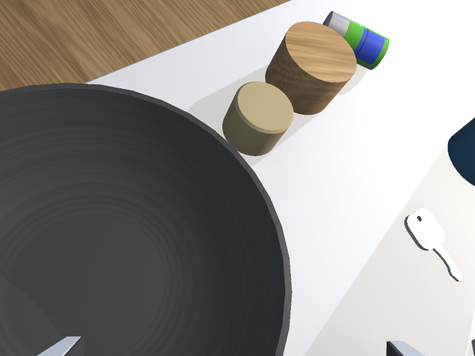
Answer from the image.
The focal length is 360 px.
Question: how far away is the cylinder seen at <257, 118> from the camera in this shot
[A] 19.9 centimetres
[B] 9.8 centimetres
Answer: A

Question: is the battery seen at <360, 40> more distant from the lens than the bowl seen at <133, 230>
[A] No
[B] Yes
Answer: B

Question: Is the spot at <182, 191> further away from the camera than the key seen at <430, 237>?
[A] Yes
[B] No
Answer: B

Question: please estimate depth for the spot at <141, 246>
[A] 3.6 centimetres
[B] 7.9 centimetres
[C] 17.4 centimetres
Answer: C

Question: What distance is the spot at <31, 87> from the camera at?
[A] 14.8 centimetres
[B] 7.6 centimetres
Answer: A

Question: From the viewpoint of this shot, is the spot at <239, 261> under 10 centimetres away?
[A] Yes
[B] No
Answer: B

